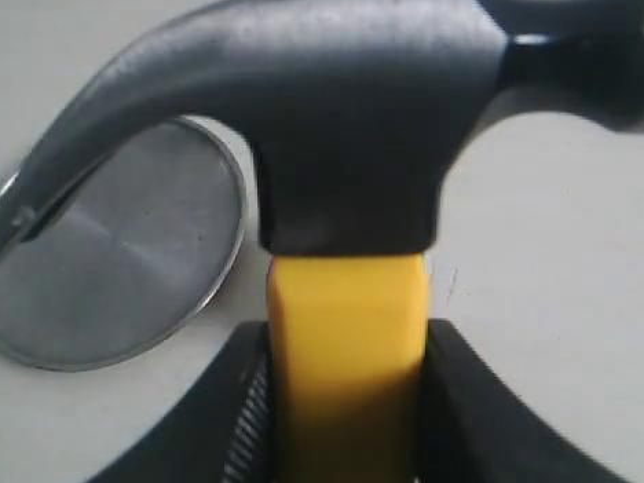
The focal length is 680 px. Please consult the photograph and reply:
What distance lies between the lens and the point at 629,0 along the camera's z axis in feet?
0.268

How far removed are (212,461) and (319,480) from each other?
3.7cm

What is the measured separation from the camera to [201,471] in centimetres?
7.5

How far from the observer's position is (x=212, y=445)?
0.080 m

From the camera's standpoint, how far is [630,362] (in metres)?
0.394

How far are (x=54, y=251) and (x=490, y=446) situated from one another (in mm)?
476

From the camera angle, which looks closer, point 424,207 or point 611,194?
point 424,207

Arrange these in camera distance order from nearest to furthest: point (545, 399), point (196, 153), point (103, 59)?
1. point (545, 399)
2. point (196, 153)
3. point (103, 59)

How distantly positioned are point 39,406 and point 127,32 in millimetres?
341

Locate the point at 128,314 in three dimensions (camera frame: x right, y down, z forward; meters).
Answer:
(-0.130, 0.048, 0.468)

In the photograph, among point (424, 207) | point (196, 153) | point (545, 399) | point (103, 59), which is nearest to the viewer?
point (424, 207)

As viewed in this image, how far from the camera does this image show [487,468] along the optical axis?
0.246ft

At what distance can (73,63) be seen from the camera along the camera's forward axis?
615 mm

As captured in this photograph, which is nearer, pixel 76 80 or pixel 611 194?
pixel 611 194

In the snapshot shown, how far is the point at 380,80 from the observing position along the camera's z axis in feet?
0.273

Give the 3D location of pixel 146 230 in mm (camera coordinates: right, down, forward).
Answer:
(-127, -8, 498)

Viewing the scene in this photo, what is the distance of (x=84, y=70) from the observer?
608 mm

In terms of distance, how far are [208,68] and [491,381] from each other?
5.7 centimetres

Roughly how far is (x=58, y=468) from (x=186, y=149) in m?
0.233

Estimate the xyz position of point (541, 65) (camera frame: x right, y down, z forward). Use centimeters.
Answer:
(2.8, -2.2, 8.4)

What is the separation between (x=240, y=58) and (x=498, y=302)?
1.207 ft

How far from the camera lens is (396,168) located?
0.090 m

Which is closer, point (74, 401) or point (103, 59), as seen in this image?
point (74, 401)
